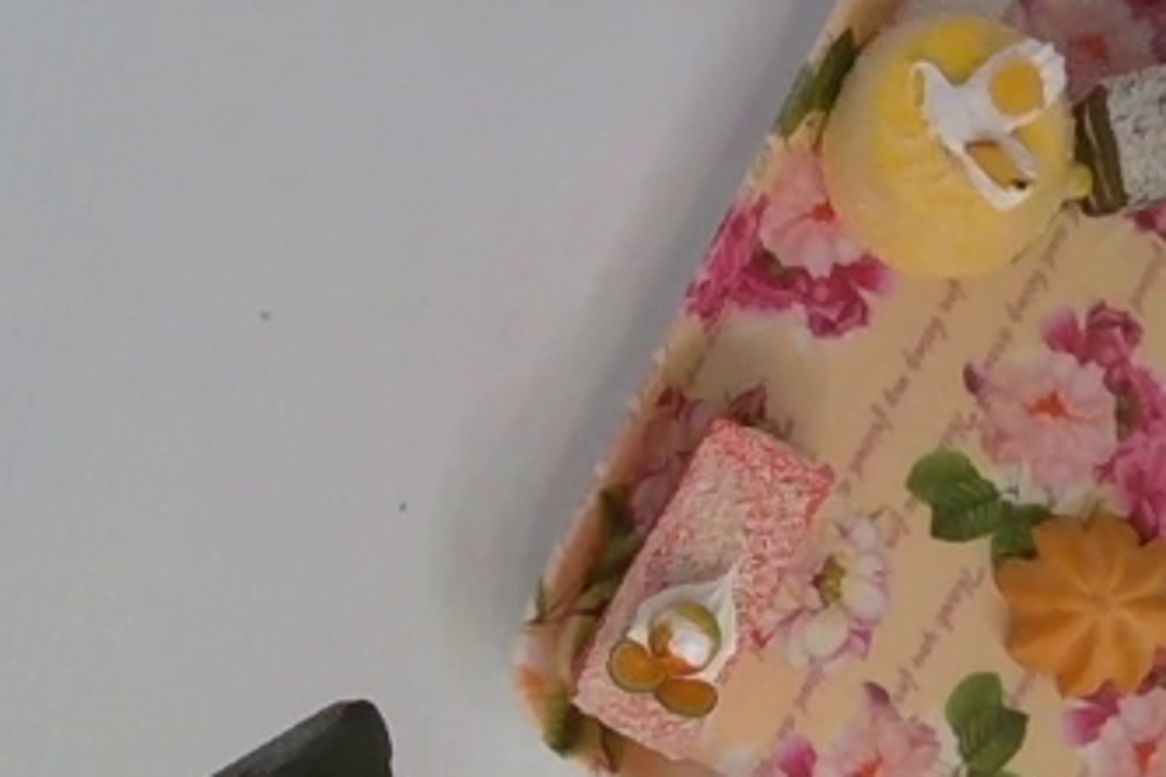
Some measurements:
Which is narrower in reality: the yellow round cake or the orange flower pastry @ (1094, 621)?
orange flower pastry
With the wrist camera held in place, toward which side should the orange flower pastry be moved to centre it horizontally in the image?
left
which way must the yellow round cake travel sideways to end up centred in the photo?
left
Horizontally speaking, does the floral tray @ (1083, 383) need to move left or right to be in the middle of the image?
left
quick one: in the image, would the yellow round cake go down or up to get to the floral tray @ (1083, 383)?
down
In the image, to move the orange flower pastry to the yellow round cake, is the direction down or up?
up
